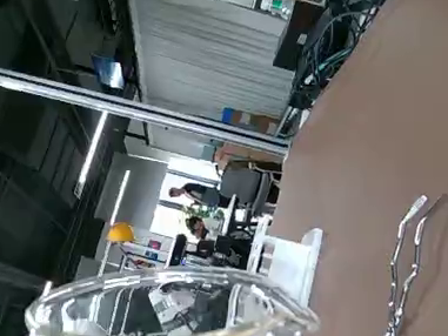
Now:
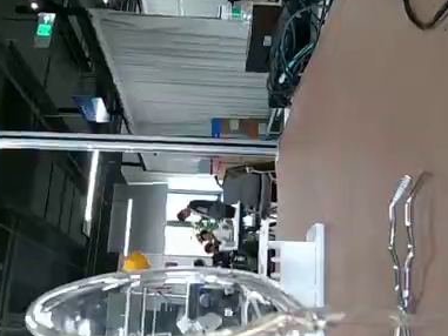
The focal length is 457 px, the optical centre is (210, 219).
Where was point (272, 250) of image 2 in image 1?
[266, 246]
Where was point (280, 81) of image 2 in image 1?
[306, 82]
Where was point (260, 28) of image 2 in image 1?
[297, 25]
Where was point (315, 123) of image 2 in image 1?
[334, 130]
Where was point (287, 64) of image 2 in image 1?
[318, 65]
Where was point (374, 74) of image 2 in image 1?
[409, 90]
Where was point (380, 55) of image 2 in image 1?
[419, 73]
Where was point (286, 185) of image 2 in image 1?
[290, 185]
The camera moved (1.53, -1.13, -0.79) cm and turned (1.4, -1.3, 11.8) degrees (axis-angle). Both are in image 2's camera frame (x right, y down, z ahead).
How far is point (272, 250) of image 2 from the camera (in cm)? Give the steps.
In image 1: (266, 246)
Lens distortion: small
With the camera's turn undone = (266, 246) rotated by (-1.4, 1.3, -11.8) degrees = (282, 244)
Shift in x = 282 - 272 = 10 px
Pixels from centre = 282 - 210 = 72 px
Depth = (focal length × move right - pixels from centre × move ahead) / shift = (457 × 1.53 - 72 × (-0.79)) / 10 = (699.21 - (-56.88)) / 10 = 756.09 / 10 = 75.6 cm
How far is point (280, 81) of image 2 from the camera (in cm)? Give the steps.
In image 1: (306, 82)
Lens distortion: small
With the camera's turn undone = (306, 82) rotated by (-1.4, 1.3, -11.8) degrees = (287, 76)
Shift in x = 287 - 280 = 7 px, too small to triangulate
Estimated depth ≈ 106.0 cm
